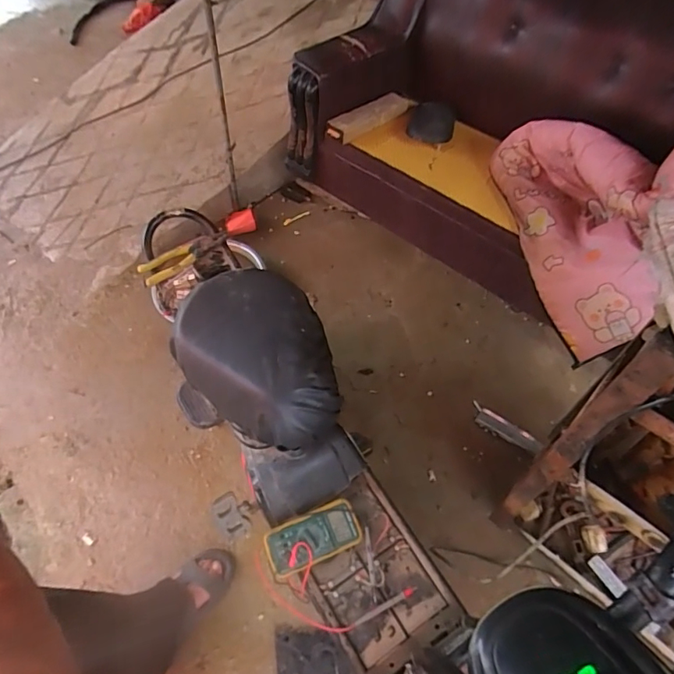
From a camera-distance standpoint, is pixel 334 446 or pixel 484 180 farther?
pixel 484 180

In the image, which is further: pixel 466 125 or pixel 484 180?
pixel 466 125

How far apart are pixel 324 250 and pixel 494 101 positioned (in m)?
0.812

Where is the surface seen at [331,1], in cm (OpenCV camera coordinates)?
(-2.4, -156.2, 225.2)

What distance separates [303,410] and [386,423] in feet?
2.655

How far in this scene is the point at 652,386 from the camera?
2.000 ft

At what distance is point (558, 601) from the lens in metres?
0.323

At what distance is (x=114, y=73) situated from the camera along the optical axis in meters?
2.401

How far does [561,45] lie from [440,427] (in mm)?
1265

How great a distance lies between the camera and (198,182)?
197.9 cm

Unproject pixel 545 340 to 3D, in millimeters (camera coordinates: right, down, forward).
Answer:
(709, 12, 1645)

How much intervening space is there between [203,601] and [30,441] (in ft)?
2.434

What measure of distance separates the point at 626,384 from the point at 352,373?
1.002 metres

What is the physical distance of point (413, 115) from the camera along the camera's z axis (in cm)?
177.3

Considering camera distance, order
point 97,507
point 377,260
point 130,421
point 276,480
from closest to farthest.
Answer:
point 276,480 < point 97,507 < point 130,421 < point 377,260

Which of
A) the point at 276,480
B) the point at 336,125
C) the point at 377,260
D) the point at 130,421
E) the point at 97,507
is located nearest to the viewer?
the point at 276,480

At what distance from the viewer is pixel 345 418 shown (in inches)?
59.33

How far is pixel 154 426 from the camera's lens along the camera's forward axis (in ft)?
4.814

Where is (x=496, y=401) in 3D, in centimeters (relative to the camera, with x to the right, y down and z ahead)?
(50.0, 20.2, 151.8)

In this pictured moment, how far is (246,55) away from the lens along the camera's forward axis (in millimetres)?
2259

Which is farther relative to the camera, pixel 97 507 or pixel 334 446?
pixel 97 507

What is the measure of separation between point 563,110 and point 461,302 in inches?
28.33

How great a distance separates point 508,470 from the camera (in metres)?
1.384
